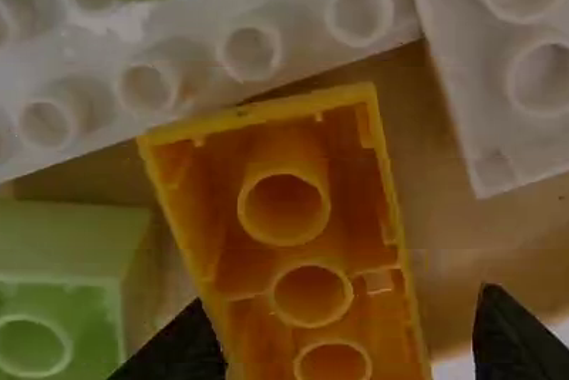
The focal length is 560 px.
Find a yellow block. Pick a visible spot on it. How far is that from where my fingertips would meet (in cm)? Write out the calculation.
Where the fingertips would meet: pixel (349, 319), depth ≈ 9.5 cm
Yellow block: pixel (370, 326), depth ≈ 9.4 cm
Ahead = object depth - fingertip depth = 9.4 - 9.5 = -0.1 cm
Right of the fingertips ≈ 0.4 cm
Down from the fingertips ≈ 0.1 cm
Total distance = √(ahead² + right² + down²) = √((-0.1)² + 0.4² + 0.1²) = 0.4 cm
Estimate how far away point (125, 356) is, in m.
0.086
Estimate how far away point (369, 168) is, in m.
0.085
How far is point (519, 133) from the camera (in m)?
0.089
